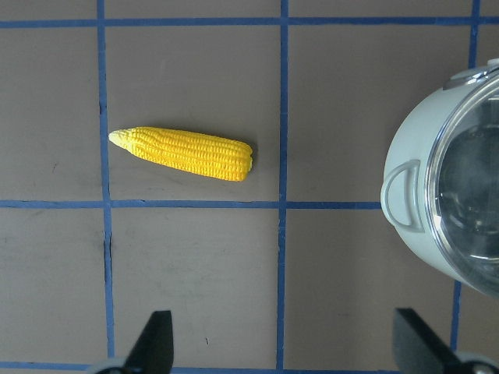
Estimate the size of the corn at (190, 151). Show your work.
Physical size: about 18.4 cm
Opposite edges: (109, 135), (251, 164)
Size in the image = sqrt((251 - 109)^2 + (164 - 135)^2) = 145 px
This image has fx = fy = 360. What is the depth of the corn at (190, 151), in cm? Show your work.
Distance = focal length * physical size / size in the image = 360 * 18.4 / 145 = 45.7 cm
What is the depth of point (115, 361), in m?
0.510
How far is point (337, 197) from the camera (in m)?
0.481
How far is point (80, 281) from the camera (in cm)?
50.2
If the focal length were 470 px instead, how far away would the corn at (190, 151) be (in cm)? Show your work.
Distance = focal length * physical size / size in the image = 470 * 18.4 / 145 = 59.6 cm
